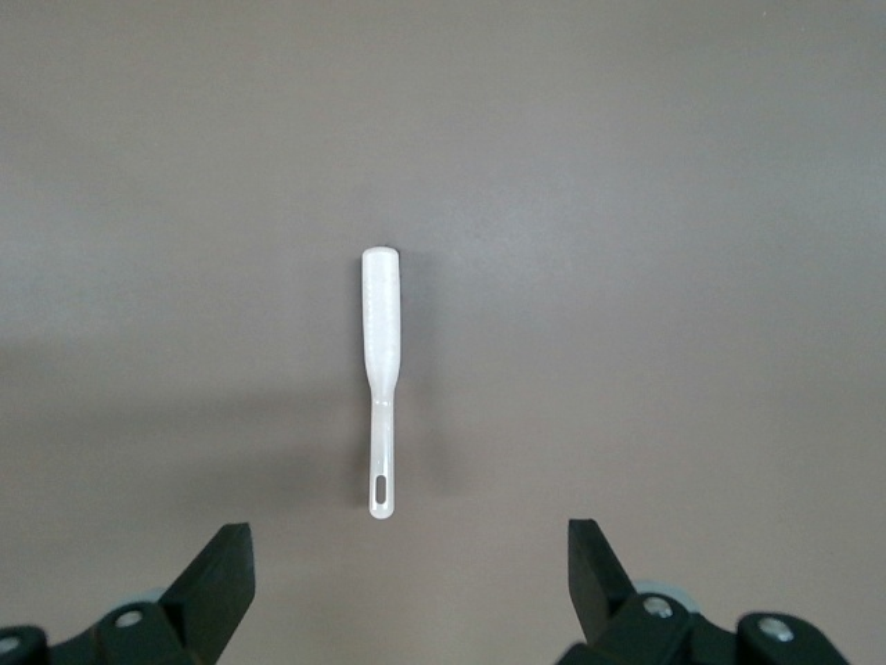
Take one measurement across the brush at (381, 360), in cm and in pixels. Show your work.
Actual size ≈ 27.6 cm
Endpoints: (381, 247), (381, 518)
Apparent size = 518 − 247 = 271 px
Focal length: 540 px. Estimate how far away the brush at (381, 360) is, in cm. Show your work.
Depth = focal length × actual size / apparent size = 540 × 27.6 / 271 = 55.0 cm
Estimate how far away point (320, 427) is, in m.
0.611
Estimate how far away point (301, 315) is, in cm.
60.2
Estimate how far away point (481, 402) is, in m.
0.618
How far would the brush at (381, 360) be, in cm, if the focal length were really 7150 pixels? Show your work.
Depth = focal length × actual size / apparent size = 7150 × 27.6 / 271 = 728.2 cm
